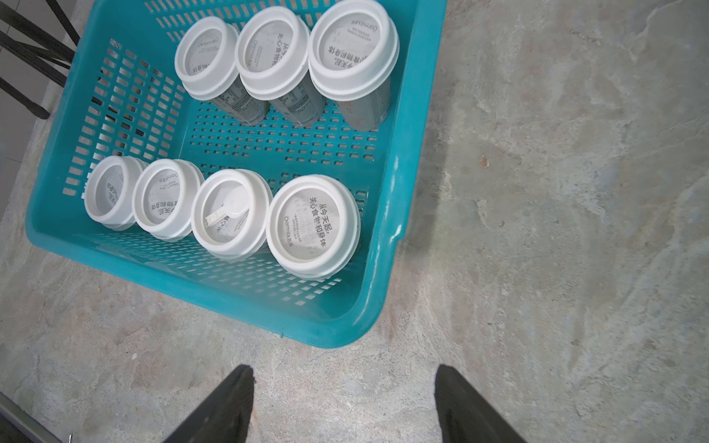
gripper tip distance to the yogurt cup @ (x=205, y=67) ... 0.285m
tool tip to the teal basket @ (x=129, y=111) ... 0.372m
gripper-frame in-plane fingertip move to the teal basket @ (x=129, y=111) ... 0.257m left / 0.076m up
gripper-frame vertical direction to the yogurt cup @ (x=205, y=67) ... up
